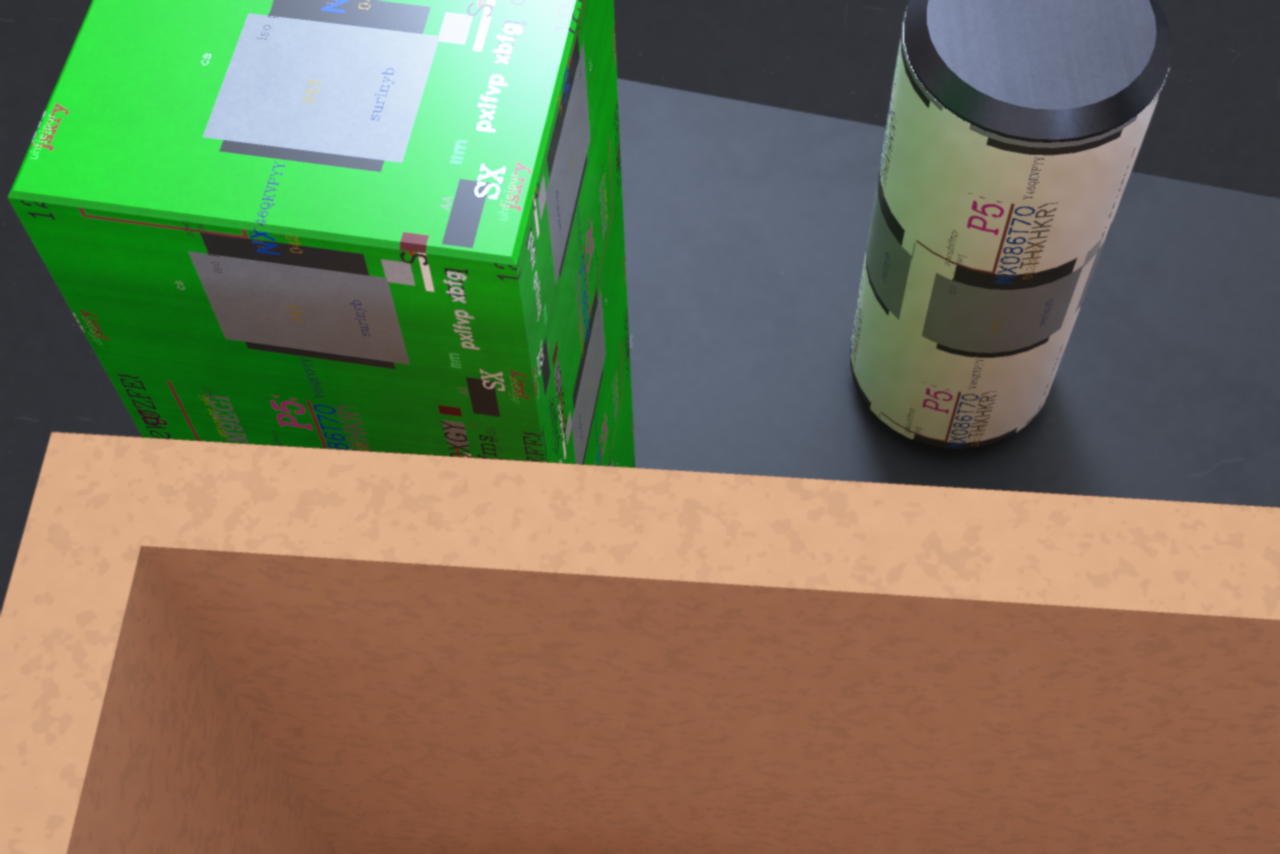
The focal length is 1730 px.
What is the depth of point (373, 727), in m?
0.24
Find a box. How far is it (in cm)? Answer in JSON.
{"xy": [346, 223], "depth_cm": 23.0}
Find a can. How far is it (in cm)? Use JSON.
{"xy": [996, 204], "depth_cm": 35.2}
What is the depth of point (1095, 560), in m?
0.19
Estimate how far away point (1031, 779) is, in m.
0.24
